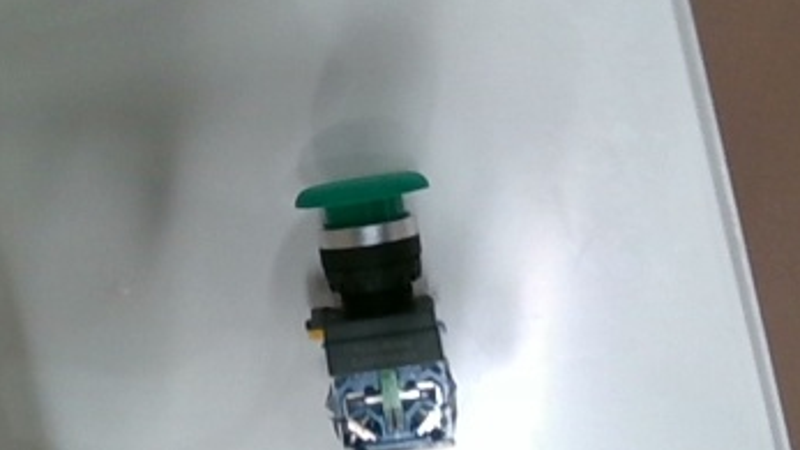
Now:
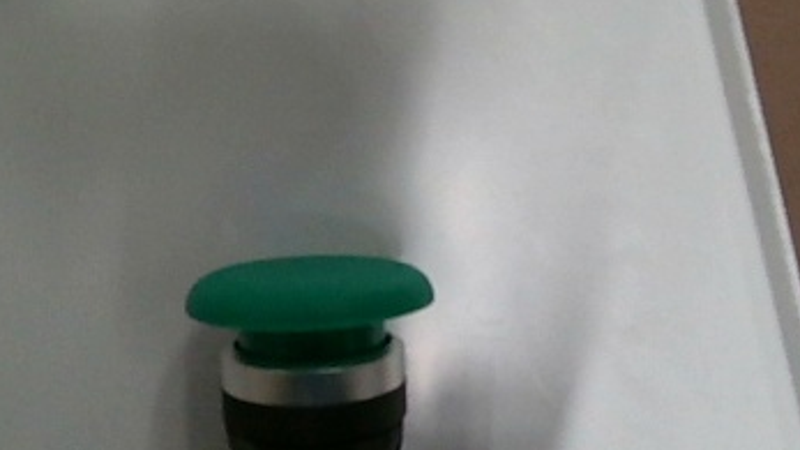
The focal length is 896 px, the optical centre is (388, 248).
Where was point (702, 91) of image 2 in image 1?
[673, 63]
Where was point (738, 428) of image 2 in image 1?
[694, 274]
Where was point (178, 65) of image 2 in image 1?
[360, 41]
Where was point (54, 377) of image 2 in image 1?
[279, 220]
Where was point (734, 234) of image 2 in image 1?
[693, 152]
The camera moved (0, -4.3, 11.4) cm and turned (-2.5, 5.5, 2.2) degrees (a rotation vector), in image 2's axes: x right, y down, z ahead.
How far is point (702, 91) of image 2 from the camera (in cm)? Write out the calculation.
Match in image 1: (673, 63)
Lens distortion: small
With the camera's turn undone = (673, 63) rotated by (2.5, -5.5, -2.2) degrees = (575, 18)
Disparity in x = 575 - 702 = -127 px
Pixels from centre = 575 - 388 = 187 px
Depth = (focal length · move right - pixels from centre · move ahead) / disparity = (896 · 0 - 187 · 11.4) / (-127) = (0 - 2131.8) / (-127) = -2131.8 / (-127) = 16.8 cm
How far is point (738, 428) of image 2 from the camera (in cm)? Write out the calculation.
Match in image 1: (694, 274)
Lens distortion: small
With the camera's turn undone = (694, 274) rotated by (2.5, -5.5, -2.2) degrees = (601, 225)
Disparity in y = 225 - 428 = -203 px
Pixels from centre = 225 - 248 = -23 px
Depth = (focal length · move down - pixels from centre · move ahead) / disparity = (896 · (-4.3) - (-23) · 11.4) / (-203) = (-3852.8 - (-262.2)) / (-203) = -3590.6 / (-203) = 17.7 cm
